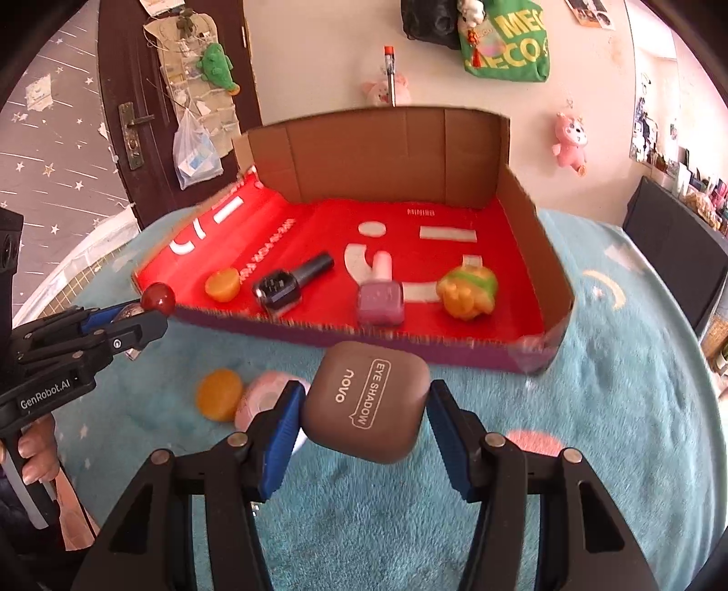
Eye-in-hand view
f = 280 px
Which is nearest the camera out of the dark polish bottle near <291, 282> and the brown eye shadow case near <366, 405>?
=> the brown eye shadow case
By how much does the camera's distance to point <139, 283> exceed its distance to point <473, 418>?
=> 11.9cm
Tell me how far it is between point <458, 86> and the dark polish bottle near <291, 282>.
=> 109.8cm
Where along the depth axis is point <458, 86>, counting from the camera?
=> 76.0cm
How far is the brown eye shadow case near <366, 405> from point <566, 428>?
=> 13.4cm
